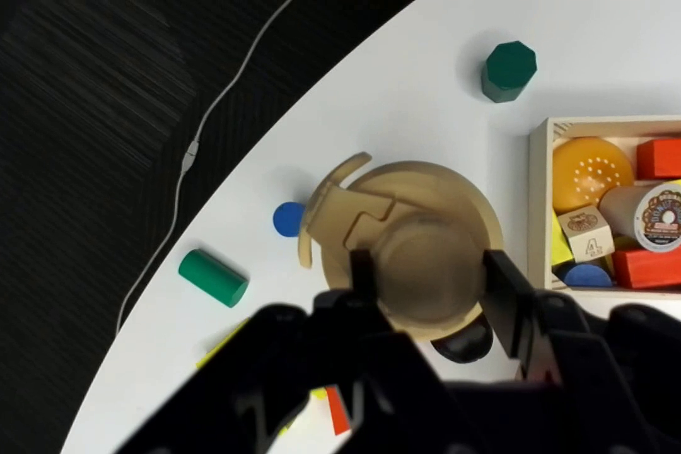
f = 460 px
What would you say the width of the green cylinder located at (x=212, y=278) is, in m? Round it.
0.03 m

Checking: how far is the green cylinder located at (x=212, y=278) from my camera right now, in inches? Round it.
The camera is 16 in from the green cylinder located at (x=212, y=278).

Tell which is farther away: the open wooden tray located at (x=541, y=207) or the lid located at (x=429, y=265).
Looks like the open wooden tray.

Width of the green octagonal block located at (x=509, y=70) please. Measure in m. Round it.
My estimate is 0.04 m.

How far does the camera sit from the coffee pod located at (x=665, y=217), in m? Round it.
About 0.33 m from the camera.

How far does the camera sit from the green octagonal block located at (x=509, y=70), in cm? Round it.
36 cm or so.

